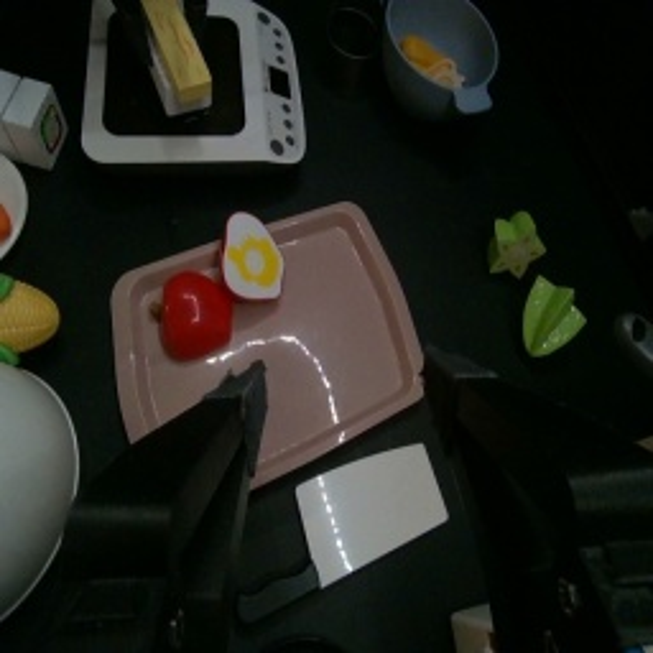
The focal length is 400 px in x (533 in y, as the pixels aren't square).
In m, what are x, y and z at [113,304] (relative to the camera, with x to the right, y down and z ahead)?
(-0.157, -0.011, 0.291)

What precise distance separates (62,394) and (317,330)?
18.5 cm

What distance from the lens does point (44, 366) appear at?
276mm

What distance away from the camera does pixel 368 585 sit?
272 millimetres

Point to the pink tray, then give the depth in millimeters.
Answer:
(345,320), 334 millimeters

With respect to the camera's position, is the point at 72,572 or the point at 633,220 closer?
the point at 72,572

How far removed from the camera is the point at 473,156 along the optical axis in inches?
17.23

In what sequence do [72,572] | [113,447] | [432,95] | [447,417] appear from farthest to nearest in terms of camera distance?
[432,95]
[113,447]
[447,417]
[72,572]

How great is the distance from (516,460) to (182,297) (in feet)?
0.82

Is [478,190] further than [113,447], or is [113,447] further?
[478,190]

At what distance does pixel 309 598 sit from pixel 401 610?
0.06 metres

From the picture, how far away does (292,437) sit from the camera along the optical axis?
29.2 cm

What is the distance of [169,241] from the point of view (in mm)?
329

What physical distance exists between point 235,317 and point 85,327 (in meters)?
0.11

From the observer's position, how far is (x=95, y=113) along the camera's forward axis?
0.31 m

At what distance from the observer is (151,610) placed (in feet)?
0.22

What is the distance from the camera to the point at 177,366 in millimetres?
293

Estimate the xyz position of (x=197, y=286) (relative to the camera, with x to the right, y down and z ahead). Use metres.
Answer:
(-0.096, -0.021, 0.293)
